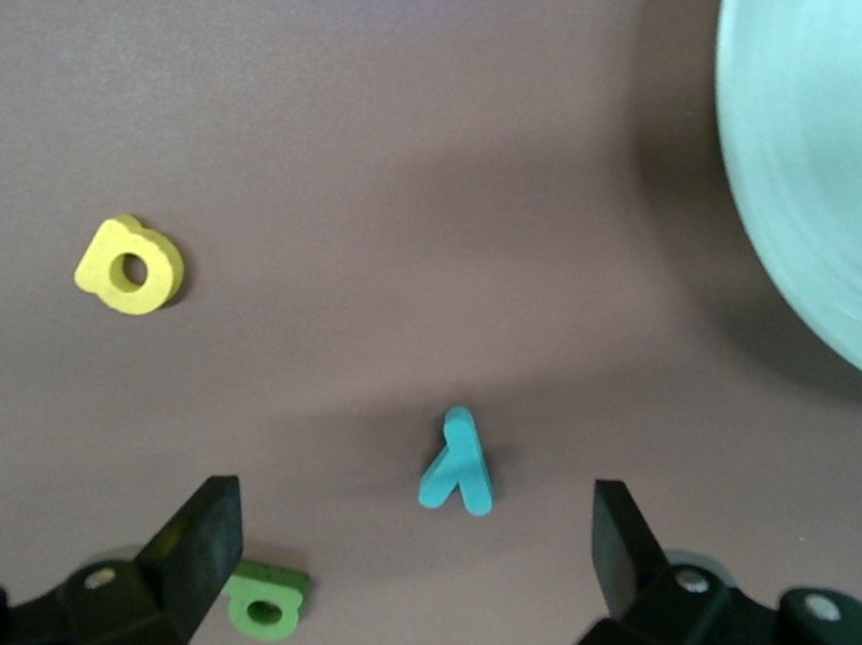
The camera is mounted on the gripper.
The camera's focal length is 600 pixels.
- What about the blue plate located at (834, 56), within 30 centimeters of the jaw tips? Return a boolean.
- true
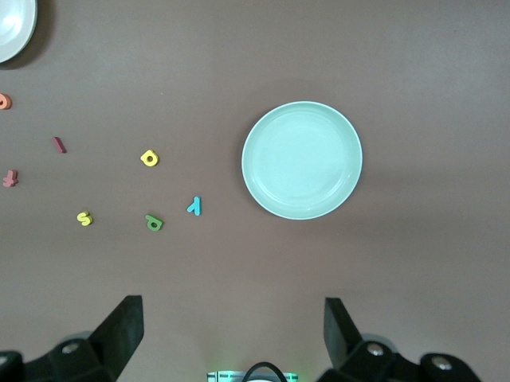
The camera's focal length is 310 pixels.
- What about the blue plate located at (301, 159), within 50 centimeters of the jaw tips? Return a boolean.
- true
